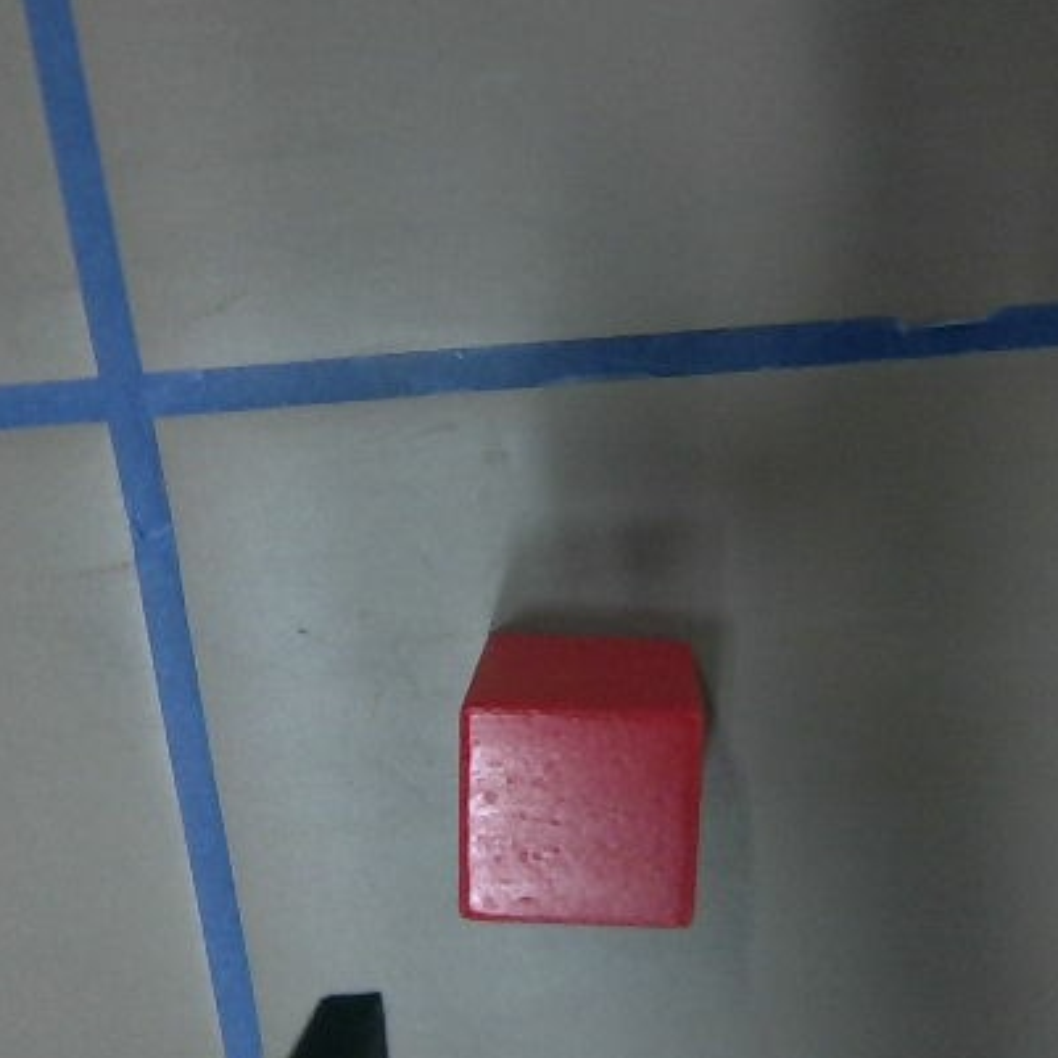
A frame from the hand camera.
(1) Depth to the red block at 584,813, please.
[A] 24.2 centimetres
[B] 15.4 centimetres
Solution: A
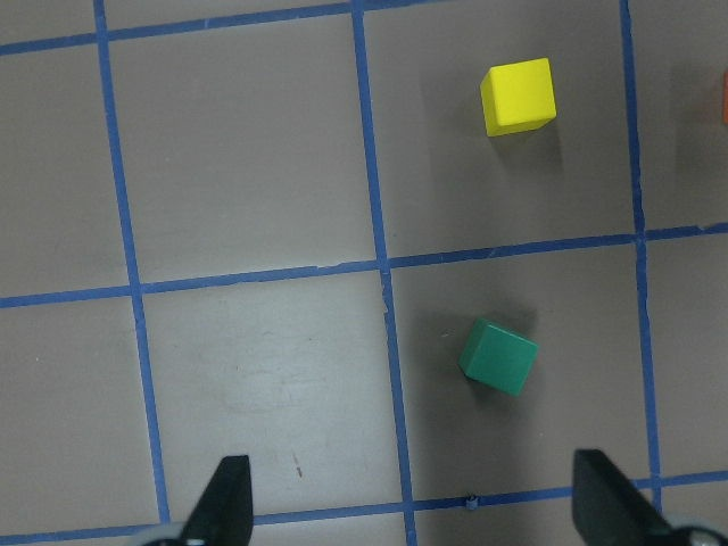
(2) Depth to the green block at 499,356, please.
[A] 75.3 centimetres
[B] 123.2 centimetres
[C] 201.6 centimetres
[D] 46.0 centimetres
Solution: D
